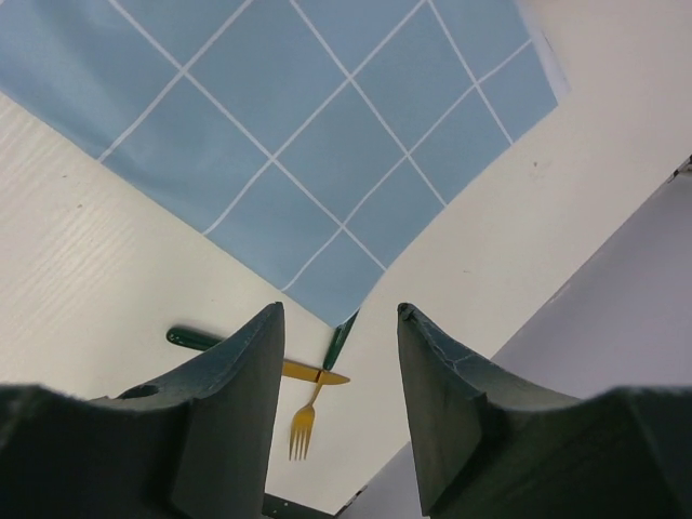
Which of point (420, 395) and point (450, 87) is at the greater distance from the camera? Answer: Point (450, 87) is the farther one.
What's the depth to point (610, 258)? Roughly is fine. Answer: Point (610, 258) sits about 558mm away.
Estimate the distance between the camera and point (11, 234). Roughly is fine. Answer: The camera is 266mm from point (11, 234).
From the camera, how far is point (453, 147)? Roughly is fine. Answer: I'd say 371mm.
how far away is point (116, 294) from the camera in this shot
Roughly is fine. Answer: I'd estimate 309mm.
Point (280, 111) — depth? Roughly is fine. Answer: Its depth is about 300mm.
